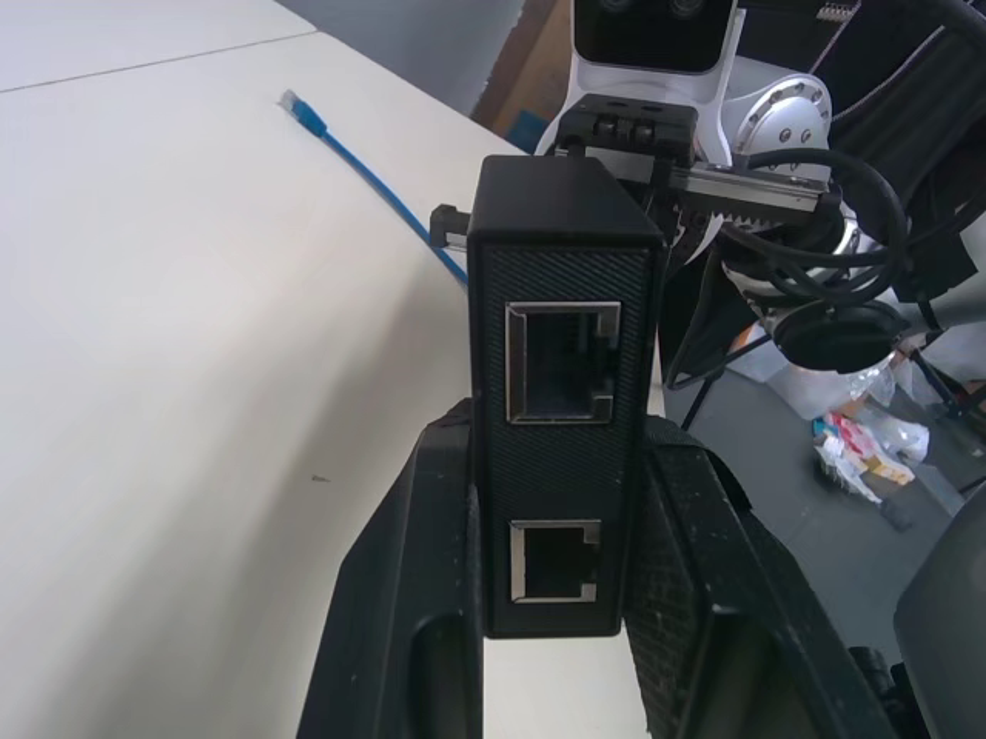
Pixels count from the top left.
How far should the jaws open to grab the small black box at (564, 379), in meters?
Approximately 0.021 m.
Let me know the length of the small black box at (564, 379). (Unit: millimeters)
It's 73 mm long.
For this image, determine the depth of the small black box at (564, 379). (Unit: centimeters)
I'd estimate 7.2 cm.
